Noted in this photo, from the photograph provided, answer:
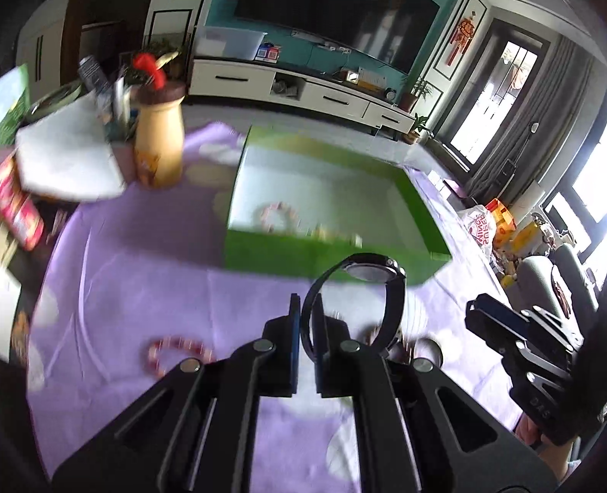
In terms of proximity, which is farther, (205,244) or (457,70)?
(457,70)

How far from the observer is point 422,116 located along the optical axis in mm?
2124

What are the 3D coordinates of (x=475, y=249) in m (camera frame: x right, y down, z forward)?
(0.413, 0.010, 0.455)

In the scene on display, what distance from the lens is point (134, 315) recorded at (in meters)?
0.174

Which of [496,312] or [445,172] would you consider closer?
[496,312]

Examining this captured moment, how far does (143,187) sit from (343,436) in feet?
1.247

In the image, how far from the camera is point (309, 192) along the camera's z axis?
36.4cm

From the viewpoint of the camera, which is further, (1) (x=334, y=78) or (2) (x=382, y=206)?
(1) (x=334, y=78)

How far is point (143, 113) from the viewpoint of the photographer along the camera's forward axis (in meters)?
0.194

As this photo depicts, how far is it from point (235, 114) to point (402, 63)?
1660 mm

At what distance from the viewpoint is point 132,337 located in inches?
6.32

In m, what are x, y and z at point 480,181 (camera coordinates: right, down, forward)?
(1.771, -0.633, 1.793)

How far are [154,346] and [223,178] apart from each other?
0.820 ft

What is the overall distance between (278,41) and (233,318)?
2.029 metres

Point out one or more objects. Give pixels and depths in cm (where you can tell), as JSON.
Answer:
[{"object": "black wristwatch", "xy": [372, 271], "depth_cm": 13.1}, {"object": "white box", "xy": [67, 158]}, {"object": "tan vase", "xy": [159, 147], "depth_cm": 23.3}, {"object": "red bead bracelet", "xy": [174, 353]}, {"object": "pink bead bracelet", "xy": [276, 216]}, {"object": "green box", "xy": [328, 262]}]

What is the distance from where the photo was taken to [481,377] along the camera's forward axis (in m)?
0.241

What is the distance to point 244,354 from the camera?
0.074 meters

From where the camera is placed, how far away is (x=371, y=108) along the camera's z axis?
1730mm
